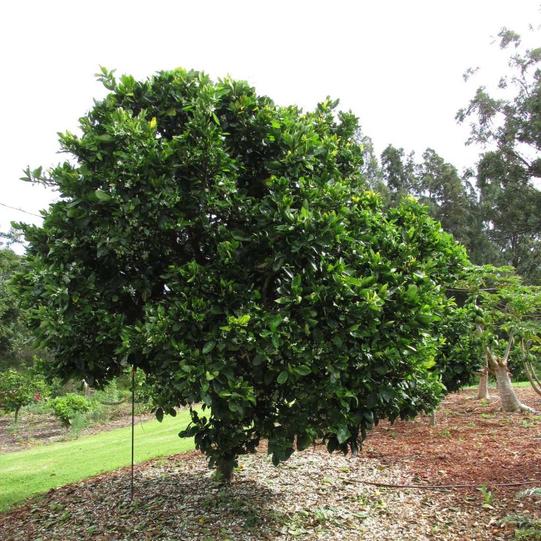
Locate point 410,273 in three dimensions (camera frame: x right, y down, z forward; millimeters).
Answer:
(1305, 28, 3969)

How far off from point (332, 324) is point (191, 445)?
242 inches

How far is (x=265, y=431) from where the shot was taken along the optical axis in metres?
3.66

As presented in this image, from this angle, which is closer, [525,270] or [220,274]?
[220,274]

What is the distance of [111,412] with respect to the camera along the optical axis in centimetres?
1527

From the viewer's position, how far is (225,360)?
3.27m

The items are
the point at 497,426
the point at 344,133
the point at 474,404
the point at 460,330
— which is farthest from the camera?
the point at 474,404

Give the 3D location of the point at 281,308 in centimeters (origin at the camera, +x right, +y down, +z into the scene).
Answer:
(9, 31, 347)

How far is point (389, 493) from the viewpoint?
17.8 feet

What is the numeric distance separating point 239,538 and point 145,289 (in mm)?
2574

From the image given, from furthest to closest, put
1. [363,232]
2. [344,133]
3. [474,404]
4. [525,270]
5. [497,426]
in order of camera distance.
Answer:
[525,270] > [474,404] > [497,426] > [344,133] > [363,232]

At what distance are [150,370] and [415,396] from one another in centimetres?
251

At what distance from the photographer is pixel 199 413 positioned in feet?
35.8

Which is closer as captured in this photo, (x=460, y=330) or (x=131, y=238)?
(x=131, y=238)

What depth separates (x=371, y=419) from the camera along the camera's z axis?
3.54 metres

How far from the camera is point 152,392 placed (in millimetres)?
3457

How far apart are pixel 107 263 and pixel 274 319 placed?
1.69 metres

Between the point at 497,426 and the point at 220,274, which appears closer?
the point at 220,274

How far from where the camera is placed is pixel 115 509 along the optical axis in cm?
490

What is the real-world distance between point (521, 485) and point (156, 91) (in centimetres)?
592

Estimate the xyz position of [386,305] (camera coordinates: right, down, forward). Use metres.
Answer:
(0.98, 0.30, 3.60)

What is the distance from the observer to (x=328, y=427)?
3.49m

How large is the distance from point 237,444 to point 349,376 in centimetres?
128
